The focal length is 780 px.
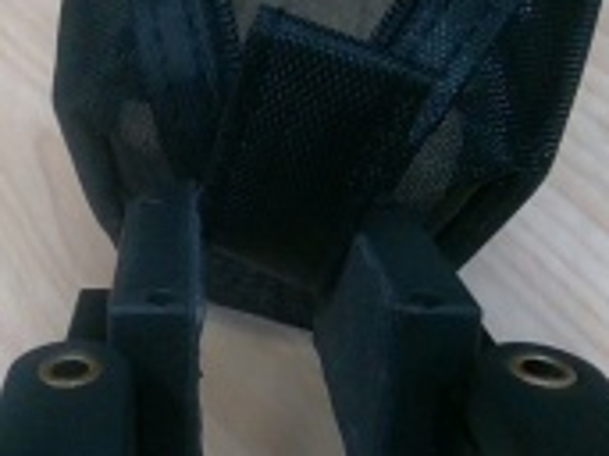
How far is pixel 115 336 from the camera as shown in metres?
0.071

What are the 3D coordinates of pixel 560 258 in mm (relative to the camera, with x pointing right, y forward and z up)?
(50, 164, -6)

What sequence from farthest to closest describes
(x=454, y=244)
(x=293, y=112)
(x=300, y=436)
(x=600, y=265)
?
(x=600, y=265)
(x=300, y=436)
(x=454, y=244)
(x=293, y=112)

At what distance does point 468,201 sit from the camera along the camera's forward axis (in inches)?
3.90

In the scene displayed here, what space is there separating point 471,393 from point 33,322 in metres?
0.096

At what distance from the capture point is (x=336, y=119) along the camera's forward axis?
82mm

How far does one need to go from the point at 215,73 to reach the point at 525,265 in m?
0.095

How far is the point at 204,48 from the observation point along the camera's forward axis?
8.7 cm

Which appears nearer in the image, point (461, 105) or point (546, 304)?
point (461, 105)

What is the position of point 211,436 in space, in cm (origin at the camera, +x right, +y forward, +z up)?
(-1.7, 13.9, -3.7)

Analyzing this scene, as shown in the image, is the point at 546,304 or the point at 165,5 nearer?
the point at 165,5

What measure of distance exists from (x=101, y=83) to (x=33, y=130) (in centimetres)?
8.1

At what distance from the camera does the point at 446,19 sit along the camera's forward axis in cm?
8.9

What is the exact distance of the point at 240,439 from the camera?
5.47 inches

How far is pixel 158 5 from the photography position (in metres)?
0.087

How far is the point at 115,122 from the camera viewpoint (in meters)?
0.091

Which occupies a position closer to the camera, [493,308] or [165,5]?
[165,5]

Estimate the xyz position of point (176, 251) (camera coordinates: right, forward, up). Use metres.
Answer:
(-0.014, 0.081, -0.002)

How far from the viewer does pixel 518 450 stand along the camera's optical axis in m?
0.066

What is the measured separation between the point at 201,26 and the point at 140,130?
0.046ft

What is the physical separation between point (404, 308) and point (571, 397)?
0.052 feet

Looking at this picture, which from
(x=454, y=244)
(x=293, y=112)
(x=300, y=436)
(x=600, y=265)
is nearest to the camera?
(x=293, y=112)
